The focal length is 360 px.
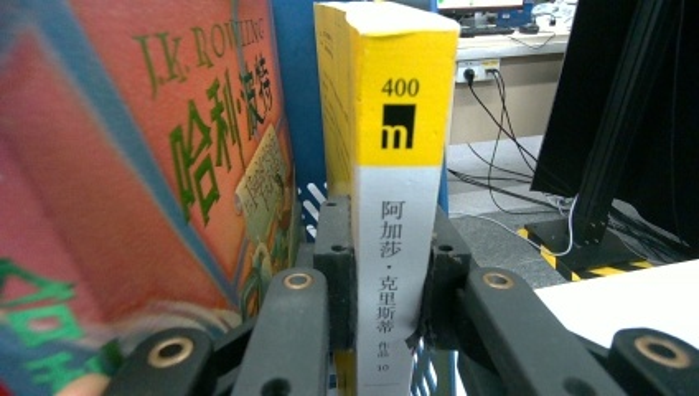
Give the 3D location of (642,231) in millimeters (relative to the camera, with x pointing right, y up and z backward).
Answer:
(1043, -118, -1260)

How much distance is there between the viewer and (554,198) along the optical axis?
1.57 metres

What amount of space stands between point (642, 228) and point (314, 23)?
152.5 centimetres

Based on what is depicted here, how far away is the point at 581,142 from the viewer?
4.150ft

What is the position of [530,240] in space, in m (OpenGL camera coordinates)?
(0.738, -0.169, -1.449)

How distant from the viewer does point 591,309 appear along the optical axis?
0.30m

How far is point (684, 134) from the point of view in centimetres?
103.1

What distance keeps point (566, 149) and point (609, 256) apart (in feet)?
1.35

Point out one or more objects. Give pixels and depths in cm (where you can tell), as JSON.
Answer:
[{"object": "red book", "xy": [167, 165], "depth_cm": 5.2}, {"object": "yellow-edged book", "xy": [396, 205]}, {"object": "blue basket", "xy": [299, 99], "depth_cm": 20.2}]

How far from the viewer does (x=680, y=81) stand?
100.0 centimetres

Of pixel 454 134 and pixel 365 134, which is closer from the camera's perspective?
pixel 365 134

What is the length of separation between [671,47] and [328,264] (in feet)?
4.48

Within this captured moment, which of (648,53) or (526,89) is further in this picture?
(526,89)

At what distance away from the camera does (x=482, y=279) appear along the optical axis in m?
0.07

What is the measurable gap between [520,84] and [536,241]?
0.63 m

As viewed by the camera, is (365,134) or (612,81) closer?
(365,134)

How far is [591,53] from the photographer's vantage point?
110.1 cm

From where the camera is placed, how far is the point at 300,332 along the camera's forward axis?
5.5 centimetres
